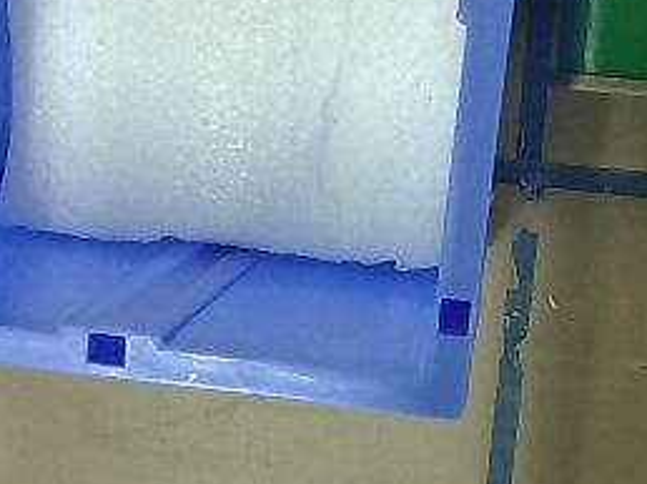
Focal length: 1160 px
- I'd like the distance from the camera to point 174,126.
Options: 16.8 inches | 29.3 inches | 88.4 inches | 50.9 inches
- 16.8 inches
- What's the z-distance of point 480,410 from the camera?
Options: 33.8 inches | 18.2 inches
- 18.2 inches
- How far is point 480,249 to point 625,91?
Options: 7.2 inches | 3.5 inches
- 3.5 inches
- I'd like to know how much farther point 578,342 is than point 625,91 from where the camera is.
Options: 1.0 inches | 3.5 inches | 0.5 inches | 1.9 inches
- 3.5 inches
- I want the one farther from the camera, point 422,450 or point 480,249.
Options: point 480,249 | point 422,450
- point 422,450
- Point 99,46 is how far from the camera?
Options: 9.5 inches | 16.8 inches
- 16.8 inches
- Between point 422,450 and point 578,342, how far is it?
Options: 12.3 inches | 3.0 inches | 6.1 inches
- 3.0 inches
